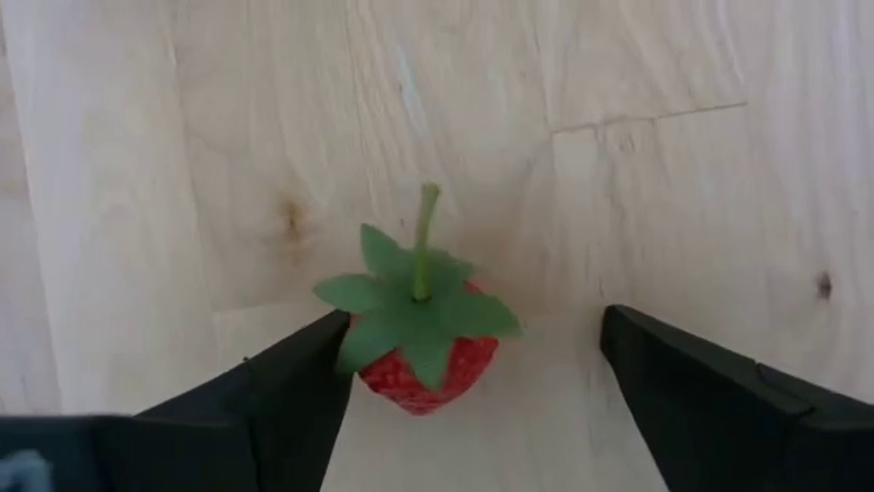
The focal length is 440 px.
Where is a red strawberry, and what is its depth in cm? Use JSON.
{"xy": [419, 343], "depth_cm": 8.8}
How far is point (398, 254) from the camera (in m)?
0.100
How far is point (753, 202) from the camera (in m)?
0.108
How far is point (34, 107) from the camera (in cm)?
12.4
